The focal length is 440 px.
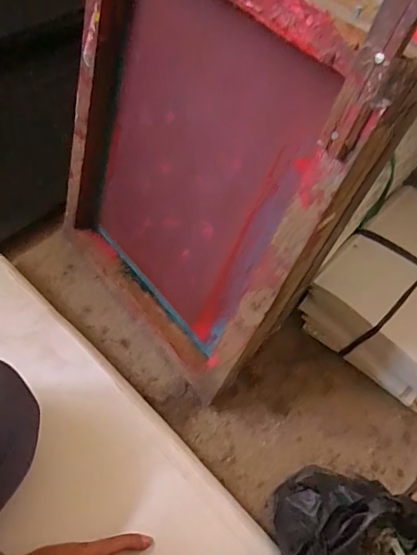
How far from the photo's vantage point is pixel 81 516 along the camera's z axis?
0.49 metres

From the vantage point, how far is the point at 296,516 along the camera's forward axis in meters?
0.50

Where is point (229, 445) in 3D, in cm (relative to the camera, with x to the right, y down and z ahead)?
(2.8, 21.0, 57.4)

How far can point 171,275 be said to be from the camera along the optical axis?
2.036ft

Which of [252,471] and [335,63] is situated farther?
[252,471]

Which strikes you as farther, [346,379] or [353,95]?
[346,379]

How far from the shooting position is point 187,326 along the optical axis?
614mm

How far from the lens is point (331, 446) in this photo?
0.58m

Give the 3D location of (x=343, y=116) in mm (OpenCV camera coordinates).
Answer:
(94, -112, 296)

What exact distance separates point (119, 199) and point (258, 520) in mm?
452

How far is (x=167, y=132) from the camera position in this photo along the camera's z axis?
534 millimetres

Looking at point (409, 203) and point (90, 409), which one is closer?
point (90, 409)

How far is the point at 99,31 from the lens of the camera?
48.5 cm

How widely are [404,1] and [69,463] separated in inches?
20.74

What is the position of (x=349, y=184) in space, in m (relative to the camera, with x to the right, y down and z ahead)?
(0.110, -0.074, 0.337)

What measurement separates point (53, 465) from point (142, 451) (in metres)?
0.10

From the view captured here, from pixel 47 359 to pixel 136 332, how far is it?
0.394 ft

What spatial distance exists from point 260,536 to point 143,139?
48.3 centimetres

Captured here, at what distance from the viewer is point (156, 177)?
58.1 centimetres

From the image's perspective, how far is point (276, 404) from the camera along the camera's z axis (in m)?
0.60

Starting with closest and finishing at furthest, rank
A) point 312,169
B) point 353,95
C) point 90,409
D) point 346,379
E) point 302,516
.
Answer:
point 353,95 < point 312,169 < point 302,516 < point 90,409 < point 346,379

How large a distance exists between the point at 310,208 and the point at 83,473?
0.38 meters

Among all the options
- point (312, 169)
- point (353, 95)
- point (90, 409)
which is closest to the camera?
point (353, 95)
